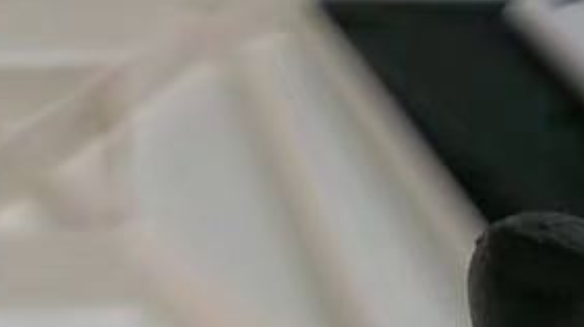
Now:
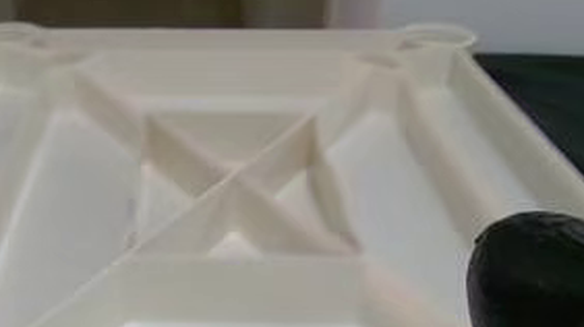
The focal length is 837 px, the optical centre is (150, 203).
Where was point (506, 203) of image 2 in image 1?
[315, 162]
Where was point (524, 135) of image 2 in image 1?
[345, 86]
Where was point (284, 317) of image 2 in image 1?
[46, 304]
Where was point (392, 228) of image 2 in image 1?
[192, 195]
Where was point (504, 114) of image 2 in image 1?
[328, 64]
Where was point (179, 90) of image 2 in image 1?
out of view
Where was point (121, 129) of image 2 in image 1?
out of view
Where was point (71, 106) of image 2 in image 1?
out of view
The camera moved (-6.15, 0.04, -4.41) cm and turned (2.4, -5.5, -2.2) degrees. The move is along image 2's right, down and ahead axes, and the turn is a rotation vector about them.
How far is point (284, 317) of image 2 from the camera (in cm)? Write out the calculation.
Same point in image 1: (46, 304)
Lens distortion: small
Without the rotation = (46, 304) rotated by (-2.4, 5.5, 2.2) degrees = (122, 336)
Disparity in x = 122 - 284 = -162 px
Pixels from centre = 122 - 150 = -28 px
Depth = (focal length * move right - pixels from centre * move ahead) / disparity = (837 * (-6.15) - (-28) * (-4.41)) / (-162) = (-5147.55 - 123.48) / (-162) = -5271.03 / (-162) = 32.5 cm
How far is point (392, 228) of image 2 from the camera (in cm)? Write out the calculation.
Same point in image 1: (192, 195)
Lens distortion: small
Without the rotation = (192, 195) rotated by (-2.4, 5.5, 2.2) degrees = (273, 233)
Disparity in x = 273 - 392 = -119 px
Pixels from centre = 273 - 150 = 123 px
Depth = (focal length * move right - pixels from centre * move ahead) / disparity = (837 * (-6.15) - 123 * (-4.41)) / (-119) = (-5147.55 - (-542.43)) / (-119) = -4605.12 / (-119) = 38.7 cm
